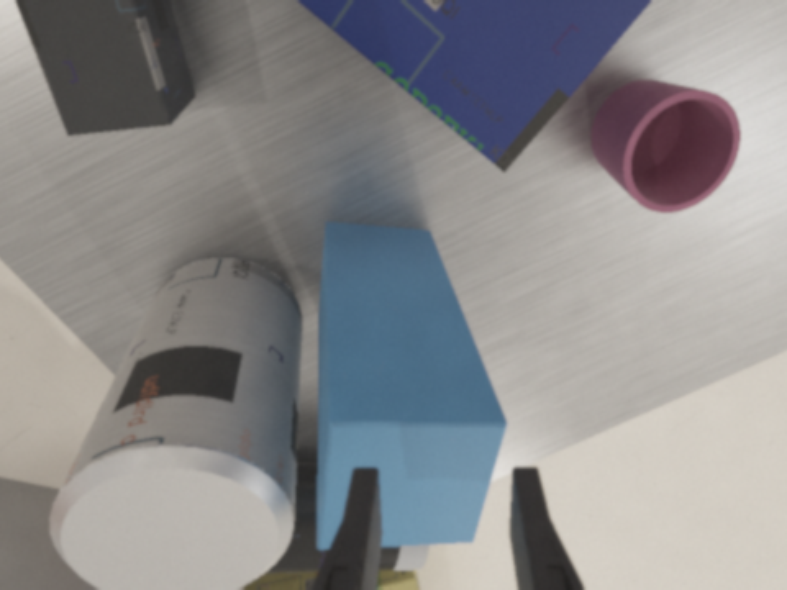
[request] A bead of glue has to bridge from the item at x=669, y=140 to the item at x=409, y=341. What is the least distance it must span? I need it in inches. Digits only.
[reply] 3.1
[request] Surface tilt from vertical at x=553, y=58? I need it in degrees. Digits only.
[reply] 90
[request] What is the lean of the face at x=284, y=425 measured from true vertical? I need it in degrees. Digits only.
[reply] 0
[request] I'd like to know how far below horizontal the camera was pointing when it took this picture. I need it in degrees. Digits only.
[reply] 60
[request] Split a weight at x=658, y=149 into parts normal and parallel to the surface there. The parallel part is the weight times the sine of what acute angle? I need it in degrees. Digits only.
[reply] 1
